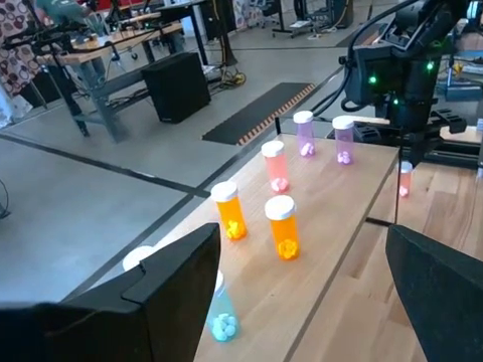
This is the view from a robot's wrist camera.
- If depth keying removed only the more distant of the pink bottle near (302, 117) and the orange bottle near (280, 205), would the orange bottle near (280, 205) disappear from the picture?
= no
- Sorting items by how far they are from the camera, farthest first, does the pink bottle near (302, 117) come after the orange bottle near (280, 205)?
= no
